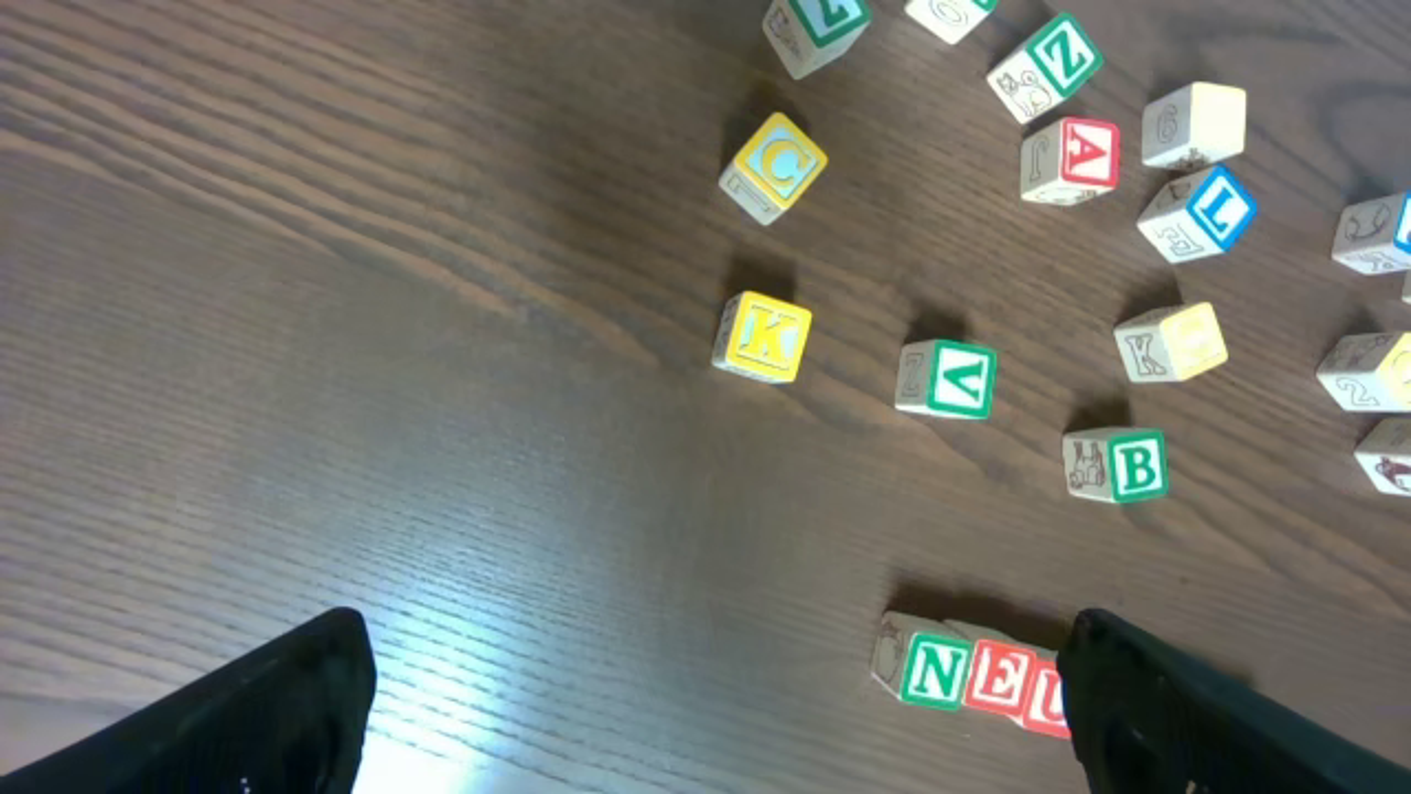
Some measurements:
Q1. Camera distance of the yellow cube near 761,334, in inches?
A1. approximately 11.3 in

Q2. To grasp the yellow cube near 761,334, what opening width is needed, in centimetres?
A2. approximately 3.4 cm

